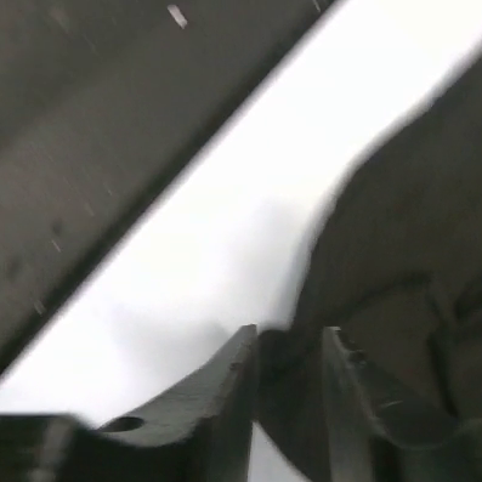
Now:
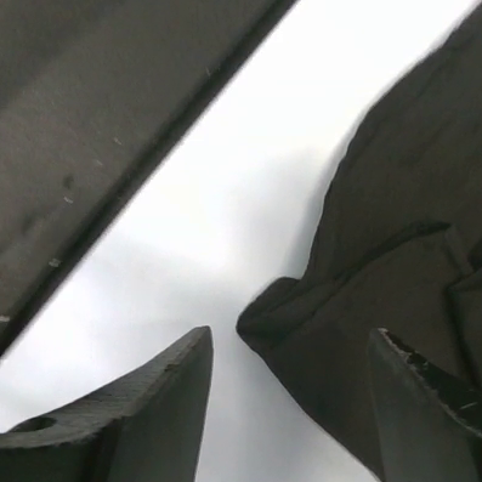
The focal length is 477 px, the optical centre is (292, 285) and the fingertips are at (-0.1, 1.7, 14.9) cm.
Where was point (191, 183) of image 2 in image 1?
[179, 231]
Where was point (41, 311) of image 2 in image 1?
[23, 356]
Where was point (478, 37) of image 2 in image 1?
[462, 100]
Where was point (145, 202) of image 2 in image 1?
[134, 248]
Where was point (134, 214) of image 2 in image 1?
[123, 259]
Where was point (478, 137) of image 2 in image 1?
[462, 193]
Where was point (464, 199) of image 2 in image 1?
[448, 251]
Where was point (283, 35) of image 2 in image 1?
[274, 93]
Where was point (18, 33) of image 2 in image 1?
[17, 86]
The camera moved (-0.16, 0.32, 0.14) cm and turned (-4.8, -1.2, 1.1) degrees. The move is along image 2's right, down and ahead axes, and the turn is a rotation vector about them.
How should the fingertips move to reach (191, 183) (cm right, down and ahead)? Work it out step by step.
Match in image 1: (179, 231)
Lens distortion: small, but there's too little parallax to triangulate reliably
Estimated depth ≈ 16.7 cm
Right of the camera = (x - centre x) × depth / focal length = (191 - 292) × 16.7 / 477 = -3.5 cm
Down from the camera = (y - centre y) × depth / focal length = (183 - 285) × 16.7 / 477 = -3.6 cm
Offset = (right, down, depth) - fingertips = (-3.5, -3.6, 16.7) - (-0.1, 1.7, 14.9) = (-3.4, -5.3, 1.8) cm
Between the fingers? no
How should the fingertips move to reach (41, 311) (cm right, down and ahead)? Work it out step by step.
Match in image 1: (23, 356)
Lens distortion: small
Without the rotation = (23, 356) rotated by (4.8, 1.2, -1.1) degrees = (39, 320)
Disparity in y = 320 - 311 = 9 px, too small to triangulate
Estimated depth ≈ 15.4 cm
Right of the camera = (x - centre x) × depth / focal length = (41 - 292) × 15.4 / 477 = -8.1 cm
Down from the camera = (y - centre y) × depth / focal length = (311 - 285) × 15.4 / 477 = 0.8 cm
Offset = (right, down, depth) - fingertips = (-8.1, 0.8, 15.4) - (-0.1, 1.7, 14.9) = (-8.0, -0.9, 0.5) cm
Between the fingers? no
